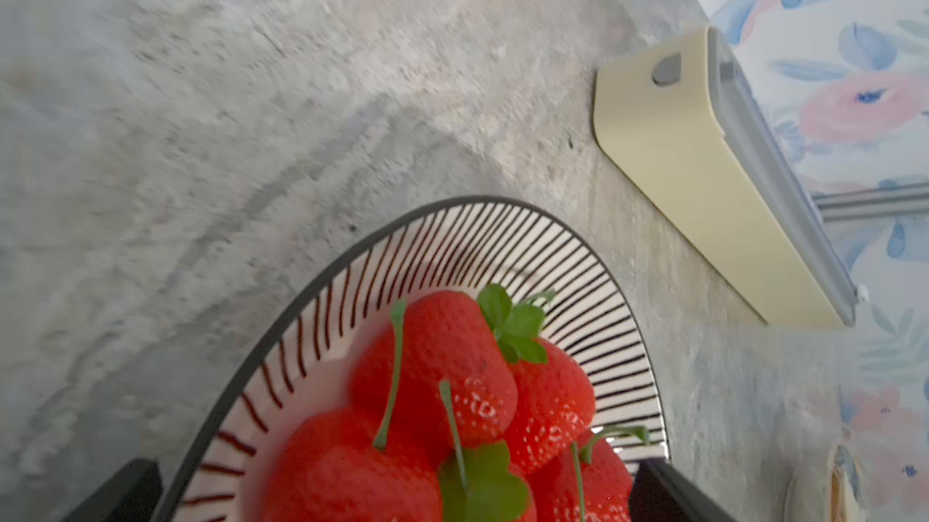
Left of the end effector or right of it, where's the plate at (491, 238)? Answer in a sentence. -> With the gripper as reference, the plate sits to the right.
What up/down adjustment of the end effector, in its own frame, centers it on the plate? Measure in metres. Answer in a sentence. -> On the wrist cam picture, the plate is away from where the fingers aim, vertically, by 0.007m up.
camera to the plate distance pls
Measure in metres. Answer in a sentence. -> The distance between the camera and the plate comes out to 0.156m.
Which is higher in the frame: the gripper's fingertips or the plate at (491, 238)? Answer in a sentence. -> In the frame, the plate at (491, 238) appears higher than the gripper's fingertips.
